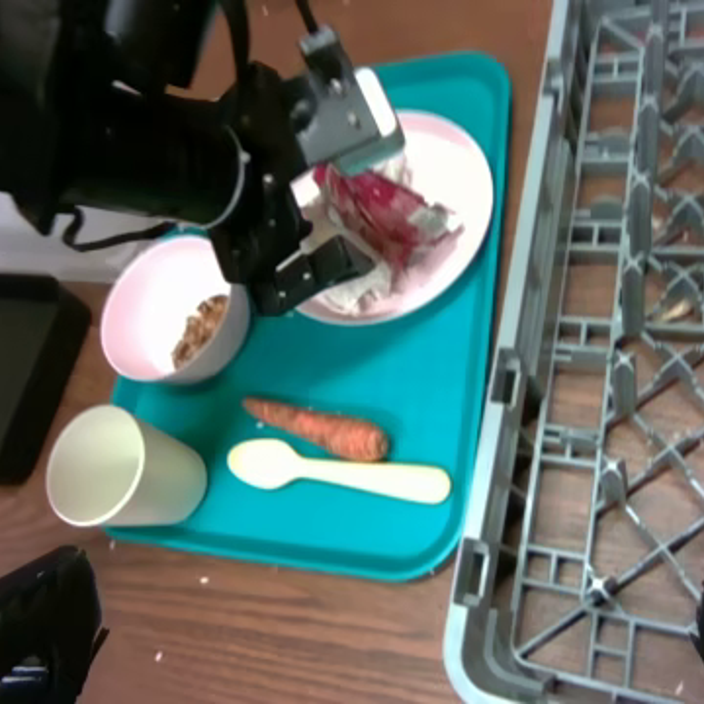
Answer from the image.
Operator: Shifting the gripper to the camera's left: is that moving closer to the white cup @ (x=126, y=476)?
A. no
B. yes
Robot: B
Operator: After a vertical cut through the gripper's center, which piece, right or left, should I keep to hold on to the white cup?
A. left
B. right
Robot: A
